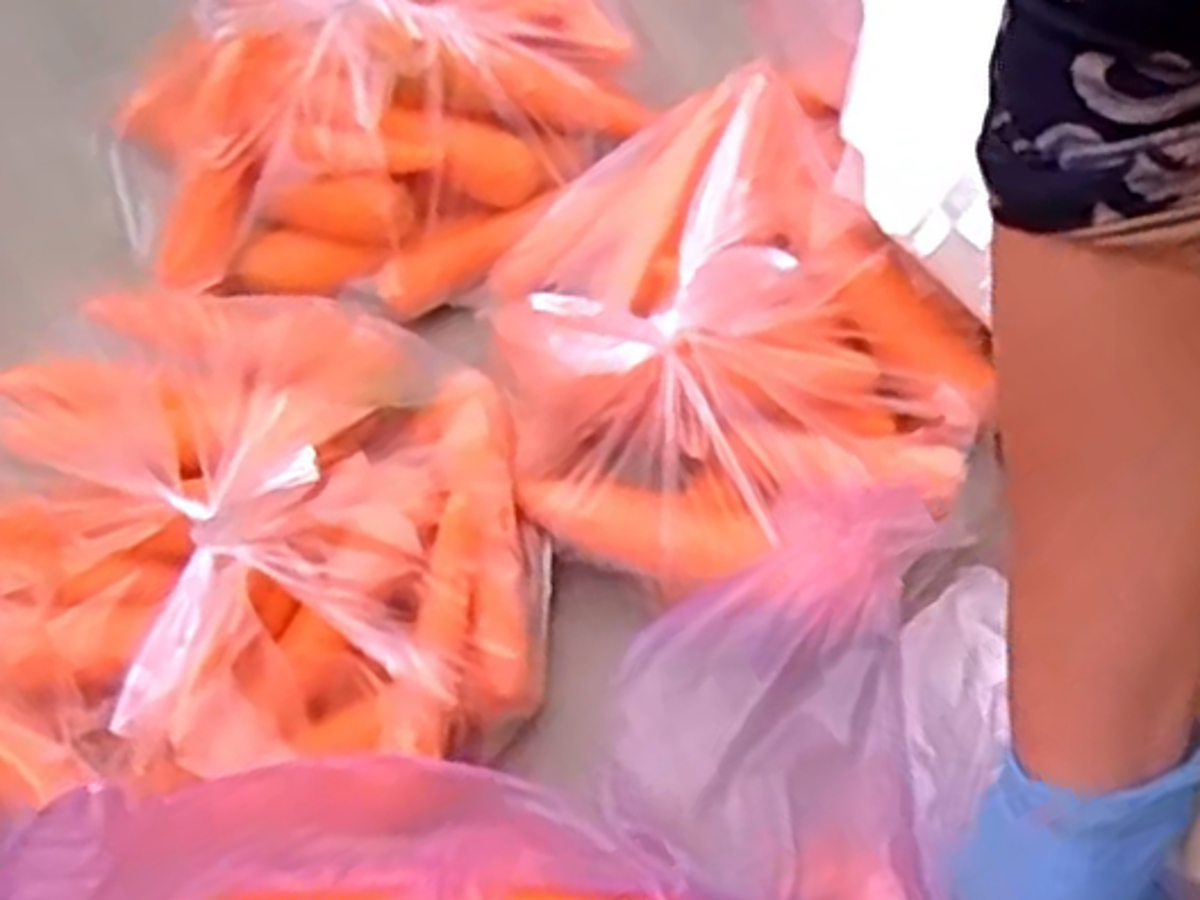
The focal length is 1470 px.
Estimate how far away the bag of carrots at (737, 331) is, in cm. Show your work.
Endpoints: (661, 116), (945, 496)
Real size: about 20.6 cm
Size in the image = sqrt((945 - 661)^2 + (496 - 116)^2) = 474 px
Distance = focal length * real size / size in the image = 1470 * 20.6 / 474 = 63.9 cm
